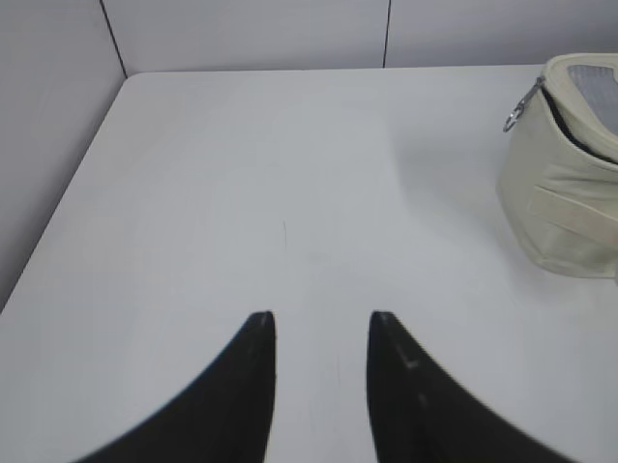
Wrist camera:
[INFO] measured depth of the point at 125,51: 69 cm.
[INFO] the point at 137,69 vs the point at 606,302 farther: The point at 137,69.
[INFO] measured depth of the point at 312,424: 34 cm.
